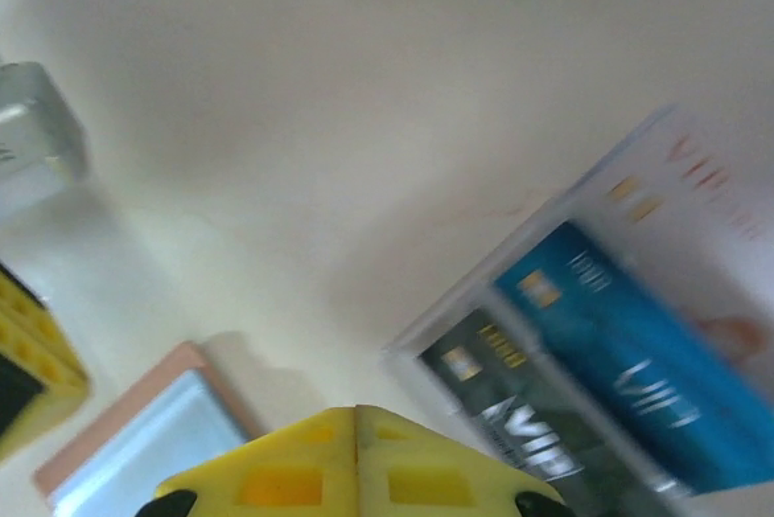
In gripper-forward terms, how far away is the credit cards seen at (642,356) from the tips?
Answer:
approximately 1.9 inches
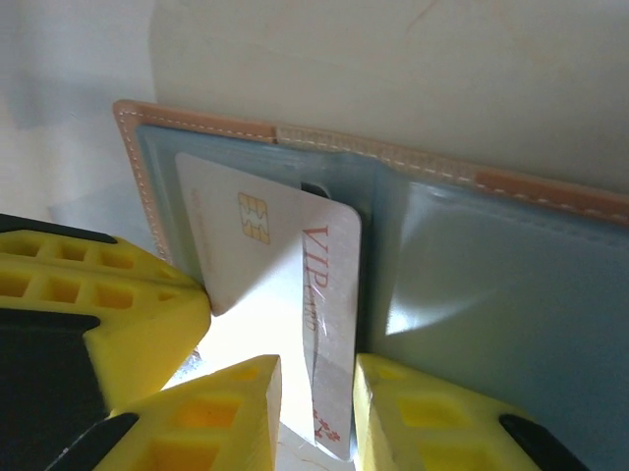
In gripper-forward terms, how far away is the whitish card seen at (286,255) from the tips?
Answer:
approximately 0.3 inches
